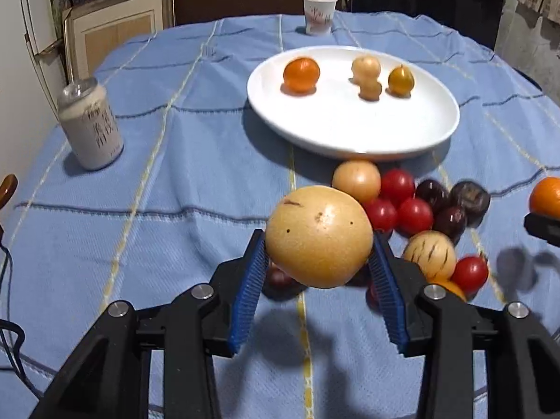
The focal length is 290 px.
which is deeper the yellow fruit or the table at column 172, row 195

table

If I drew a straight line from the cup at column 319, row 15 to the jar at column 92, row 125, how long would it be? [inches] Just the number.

18.5

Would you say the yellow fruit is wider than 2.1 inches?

Nope.

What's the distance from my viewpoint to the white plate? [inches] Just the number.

12.7

